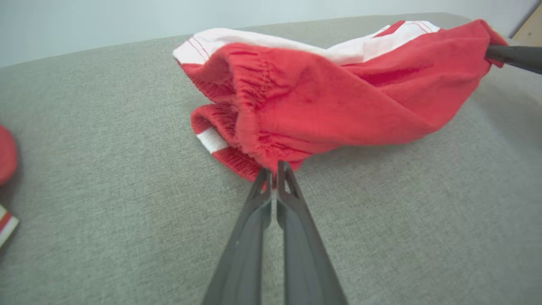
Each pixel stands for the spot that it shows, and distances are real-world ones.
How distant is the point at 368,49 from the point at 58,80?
31.2cm

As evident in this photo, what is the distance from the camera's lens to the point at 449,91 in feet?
0.53

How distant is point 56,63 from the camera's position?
0.751 feet

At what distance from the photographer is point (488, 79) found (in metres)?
0.24

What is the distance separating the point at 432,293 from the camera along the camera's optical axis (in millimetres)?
116

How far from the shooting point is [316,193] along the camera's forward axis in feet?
0.45

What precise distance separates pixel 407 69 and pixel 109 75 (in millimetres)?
277

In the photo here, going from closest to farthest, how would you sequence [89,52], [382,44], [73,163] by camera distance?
[73,163] → [382,44] → [89,52]

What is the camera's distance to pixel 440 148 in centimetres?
17.0

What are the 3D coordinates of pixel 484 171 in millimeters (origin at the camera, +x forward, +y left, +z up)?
(164, -178, -21)

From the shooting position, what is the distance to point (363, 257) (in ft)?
0.40

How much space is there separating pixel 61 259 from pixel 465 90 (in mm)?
306

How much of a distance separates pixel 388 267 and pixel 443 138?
127mm

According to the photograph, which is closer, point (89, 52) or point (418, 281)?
point (418, 281)

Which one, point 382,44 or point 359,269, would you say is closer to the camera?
point 359,269

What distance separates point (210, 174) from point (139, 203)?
1.80 inches

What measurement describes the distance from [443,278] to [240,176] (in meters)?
0.14

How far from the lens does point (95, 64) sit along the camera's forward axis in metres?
0.22

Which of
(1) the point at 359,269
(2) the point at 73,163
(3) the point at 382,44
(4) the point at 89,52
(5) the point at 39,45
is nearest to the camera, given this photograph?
(1) the point at 359,269

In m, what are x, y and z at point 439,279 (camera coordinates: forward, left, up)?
(0.120, -0.103, -0.080)

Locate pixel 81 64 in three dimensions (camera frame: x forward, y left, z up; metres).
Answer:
(0.224, 0.210, 0.092)

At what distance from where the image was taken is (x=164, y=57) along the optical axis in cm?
23.2

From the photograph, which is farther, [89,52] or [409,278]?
[89,52]
